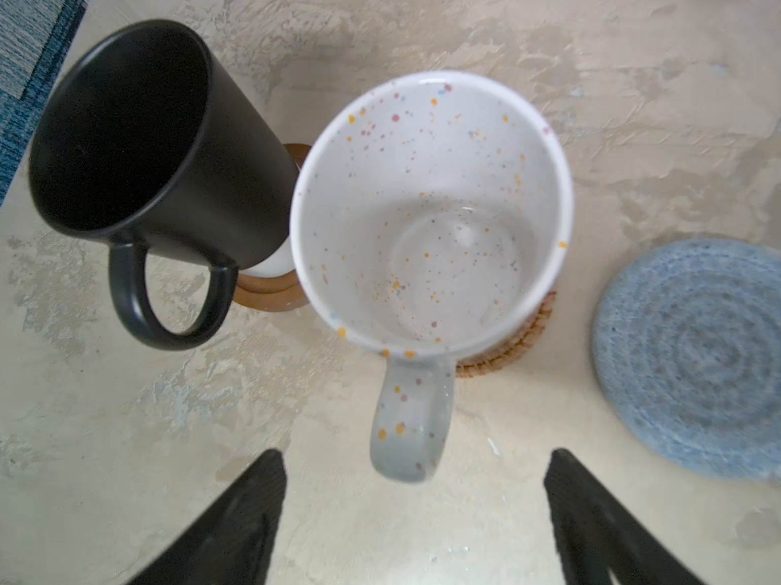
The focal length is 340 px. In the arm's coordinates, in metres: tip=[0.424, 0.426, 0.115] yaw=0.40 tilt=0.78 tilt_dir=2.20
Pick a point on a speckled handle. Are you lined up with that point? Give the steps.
Speckled handle: pixel (412, 416)
Going straight down, the gripper lands at: (416, 470)
Error right in the image: about -0.001 m
Error up in the image: about 0.013 m
Image right, in the arm's axes = (cos(yaw), sin(yaw)) = (cos(0.40), sin(0.40)) = (0.921, 0.389)
Image up, in the arm's axes = (-sin(yaw), cos(yaw)) = (-0.389, 0.921)
Move = error right * image right + error up * image up = -0.001 * (0.921, 0.389) + 0.013 * (-0.389, 0.921) = (-0.006, 0.012) m
Goal = tip + move = (0.424, 0.426) + (-0.006, 0.012) = (0.418, 0.438) m
Distance to move = sqrt((-0.006)^2 + 0.012^2) = 0.013 m
Lined up (within 0.02 m)? 0.013 < 0.02, so yes
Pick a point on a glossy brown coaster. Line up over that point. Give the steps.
Glossy brown coaster: pixel (266, 295)
Going straight down, the gripper lands at: (416, 470)
Error right in the image: about -0.115 m
Error up in the image: about 0.076 m
Image right, in the arm's axes = (cos(yaw), sin(yaw)) = (cos(0.40), sin(0.40)) = (0.921, 0.389)
Image up, in the arm's axes = (-sin(yaw), cos(yaw)) = (-0.389, 0.921)
Move = error right * image right + error up * image up = -0.115 * (0.921, 0.389) + 0.076 * (-0.389, 0.921) = (-0.135, 0.025) m
Goal = tip + move = (0.424, 0.426) + (-0.135, 0.025) = (0.289, 0.451) m
Distance to move = sqrt((-0.135)^2 + 0.025^2) = 0.137 m
Lined up before moving (within 0.02 m)? 0.137 >= 0.02, so no
